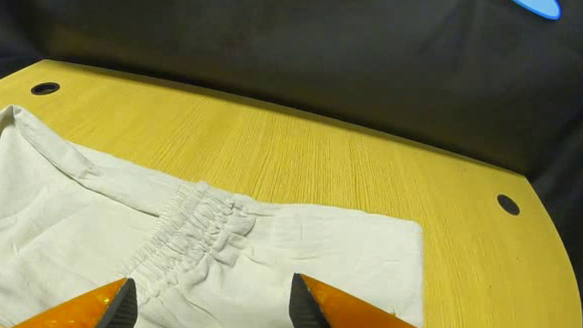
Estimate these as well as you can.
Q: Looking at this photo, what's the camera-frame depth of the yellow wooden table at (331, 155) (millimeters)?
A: It's 498 mm away.
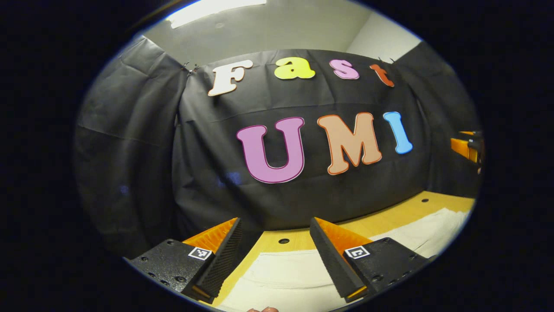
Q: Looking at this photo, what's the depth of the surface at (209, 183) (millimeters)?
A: It's 670 mm away.
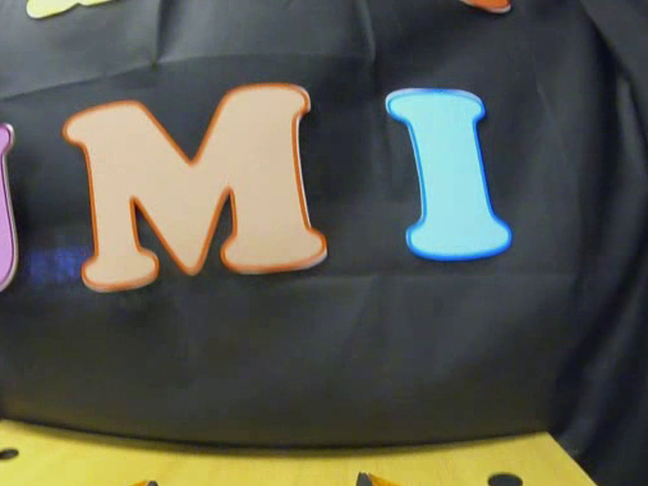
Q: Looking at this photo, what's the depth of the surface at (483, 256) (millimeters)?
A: It's 583 mm away.
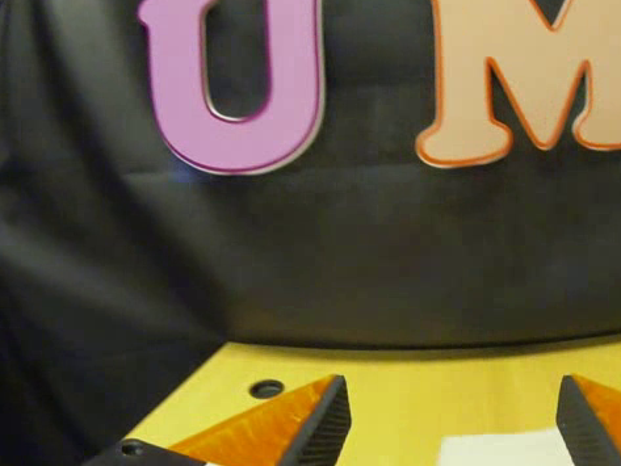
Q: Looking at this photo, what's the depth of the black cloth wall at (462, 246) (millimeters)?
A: It's 494 mm away.
